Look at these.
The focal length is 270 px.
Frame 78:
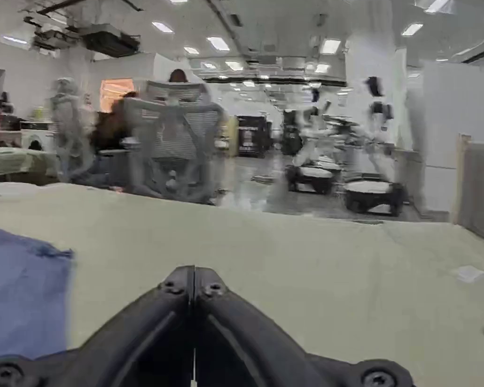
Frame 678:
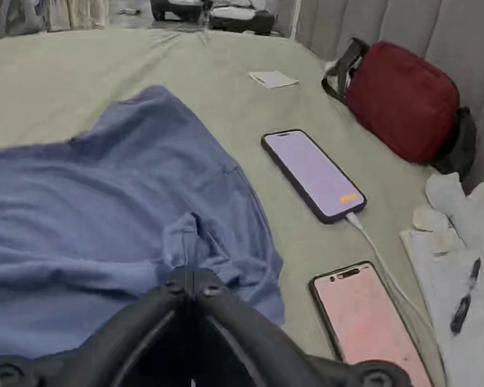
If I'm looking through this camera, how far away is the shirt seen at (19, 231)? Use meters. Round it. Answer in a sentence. Along the camera's viewing axis, the shirt seen at (19, 231) is 0.2m out.
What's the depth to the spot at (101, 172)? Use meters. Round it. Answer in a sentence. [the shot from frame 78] The spot at (101, 172) has a depth from the camera of 1.7m.
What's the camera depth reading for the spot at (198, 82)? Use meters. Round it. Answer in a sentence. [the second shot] Seen from the camera, the spot at (198, 82) lies at a depth of 0.5m.
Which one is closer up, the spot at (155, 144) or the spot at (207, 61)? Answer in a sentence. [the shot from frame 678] Comparing the spot at (155, 144) and the spot at (207, 61), the smaller distance from the camera belongs to the spot at (155, 144).
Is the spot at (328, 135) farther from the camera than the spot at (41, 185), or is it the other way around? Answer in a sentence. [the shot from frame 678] Comparing how far the spot at (328, 135) and the spot at (41, 185) are from the camera, the farther is the spot at (328, 135).
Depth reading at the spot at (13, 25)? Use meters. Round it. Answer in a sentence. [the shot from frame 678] In camera coordinates, the spot at (13, 25) has a depth of 0.8m.
